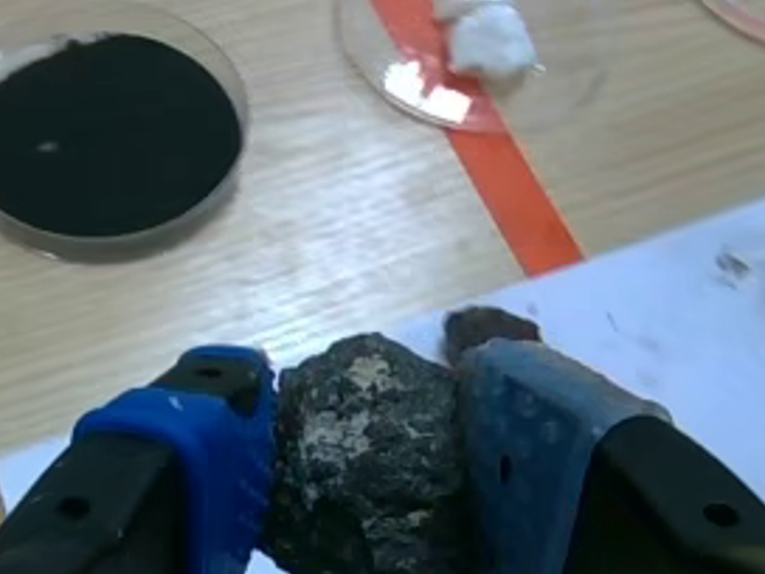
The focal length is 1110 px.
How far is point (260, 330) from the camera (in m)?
0.303
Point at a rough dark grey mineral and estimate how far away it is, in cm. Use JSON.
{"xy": [369, 524], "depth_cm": 12.8}
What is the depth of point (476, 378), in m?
0.133
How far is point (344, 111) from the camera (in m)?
0.338
